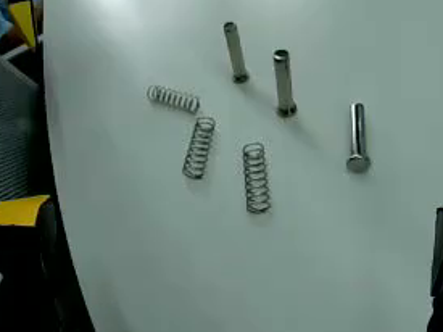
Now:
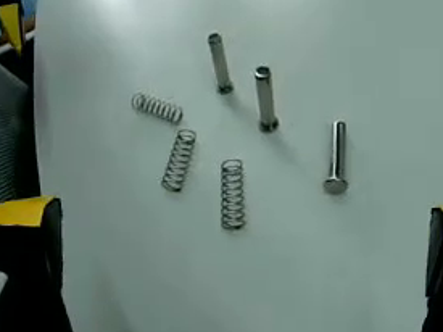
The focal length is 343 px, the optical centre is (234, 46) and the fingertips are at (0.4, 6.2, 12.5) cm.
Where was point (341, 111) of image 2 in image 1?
[357, 94]
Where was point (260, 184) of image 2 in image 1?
[281, 168]
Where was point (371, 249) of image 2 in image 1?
[396, 225]
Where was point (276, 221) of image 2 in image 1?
[299, 203]
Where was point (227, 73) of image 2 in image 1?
[243, 61]
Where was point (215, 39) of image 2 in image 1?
[230, 27]
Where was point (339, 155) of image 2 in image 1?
[359, 136]
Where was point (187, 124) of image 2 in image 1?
[205, 113]
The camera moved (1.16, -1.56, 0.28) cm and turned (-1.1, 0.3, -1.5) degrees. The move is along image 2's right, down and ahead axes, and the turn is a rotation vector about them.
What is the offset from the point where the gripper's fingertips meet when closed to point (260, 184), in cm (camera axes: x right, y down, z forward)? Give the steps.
In image 1: (281, 168)
Lens distortion: too large to triangulate
Depth ≈ 22.8 cm
Right of the camera ≈ 1.8 cm
Down from the camera ≈ 9.7 cm
From the fingertips = (right, down, depth) - fingertips = (1.8, 9.7, 22.8) - (0.4, 6.2, 12.5) = (1.4, 3.5, 10.3) cm
Is that point where the fingertips would close? no
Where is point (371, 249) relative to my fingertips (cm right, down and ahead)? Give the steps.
In image 1: (396, 225)
Lens distortion: too large to triangulate
Depth ≈ 17.4 cm
Right of the camera ≈ 8.5 cm
Down from the camera ≈ 12.6 cm
From the fingertips = (right, down, depth) - fingertips = (8.5, 12.6, 17.4) - (0.4, 6.2, 12.5) = (8.1, 6.4, 4.9) cm
Is that point where the fingertips would close? no
